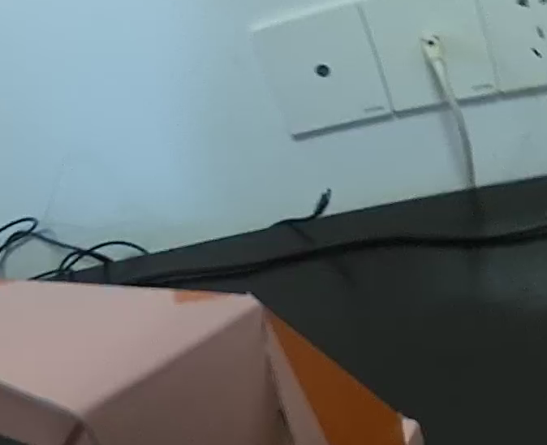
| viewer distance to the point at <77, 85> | 19 inches |
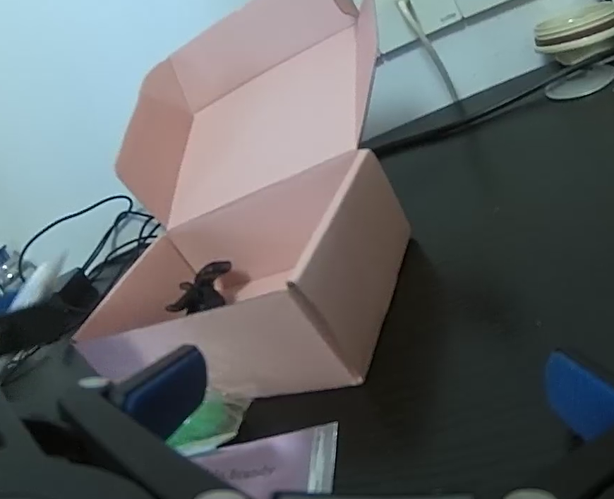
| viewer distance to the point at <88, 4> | 20 inches |
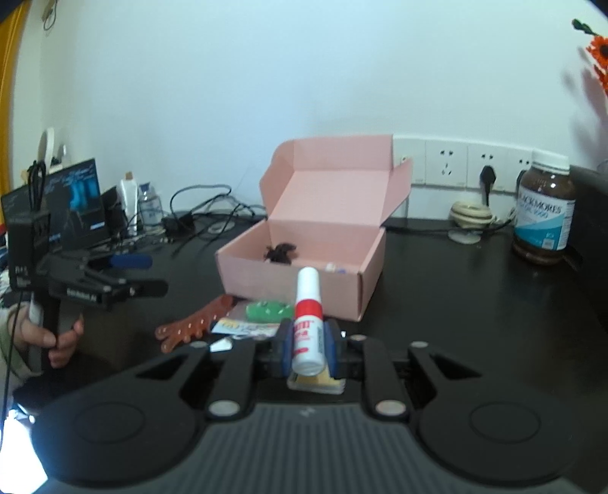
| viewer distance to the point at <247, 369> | 3 inches |
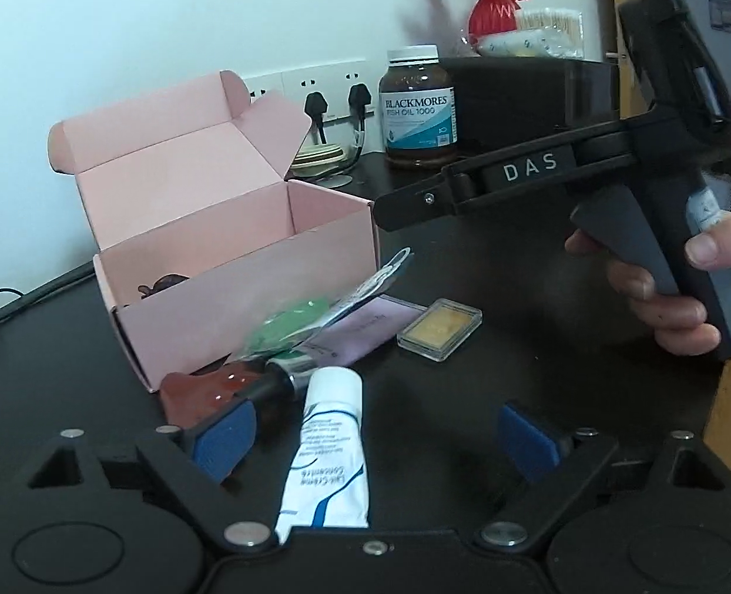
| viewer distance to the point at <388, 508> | 6 inches |
